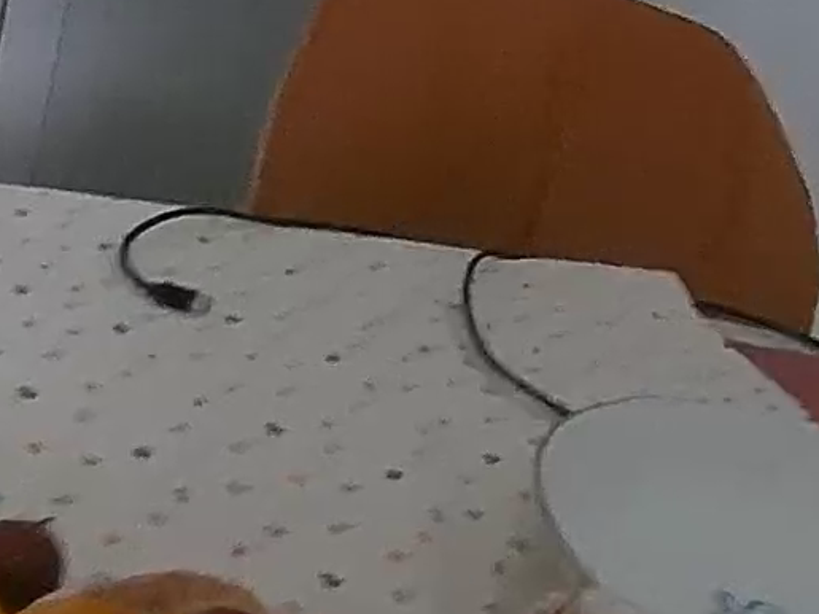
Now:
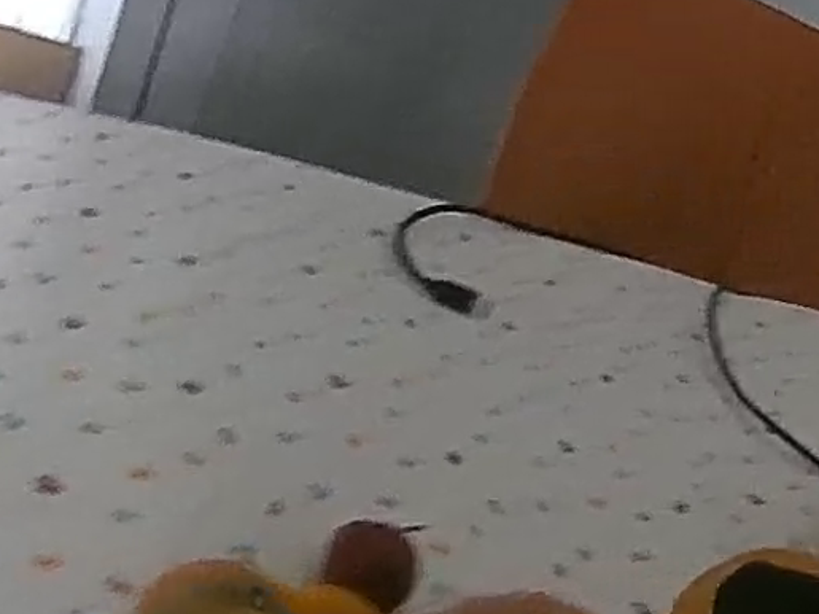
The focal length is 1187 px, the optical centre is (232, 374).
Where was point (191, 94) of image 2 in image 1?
[24, 136]
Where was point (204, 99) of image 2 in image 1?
[37, 139]
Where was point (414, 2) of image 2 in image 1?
[234, 16]
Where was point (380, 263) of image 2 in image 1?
[100, 274]
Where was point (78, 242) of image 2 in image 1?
out of view
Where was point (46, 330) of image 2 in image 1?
out of view
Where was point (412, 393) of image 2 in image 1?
[110, 396]
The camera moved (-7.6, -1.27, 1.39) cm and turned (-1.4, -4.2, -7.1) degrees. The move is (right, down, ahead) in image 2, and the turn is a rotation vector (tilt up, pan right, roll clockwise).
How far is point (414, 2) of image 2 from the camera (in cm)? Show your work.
Match in image 1: (234, 16)
Lens distortion: too large to triangulate
Depth by eye ~ 173.3 cm
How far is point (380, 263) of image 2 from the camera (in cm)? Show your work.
Match in image 1: (100, 274)
Lens distortion: small
Without the rotation = (100, 274) rotated by (1.4, 4.2, 7.1) degrees = (202, 235)
Disparity in x = 202 - 380 = -178 px
Pixels from centre = 202 - 232 = -30 px
Depth = (focal length * move right - pixels from centre * move ahead) / disparity = (1187 * (-7.6) - (-30) * 1.39) / (-178) = (-9021.2 - (-41.7)) / (-178) = -8979.5 / (-178) = 50.4 cm
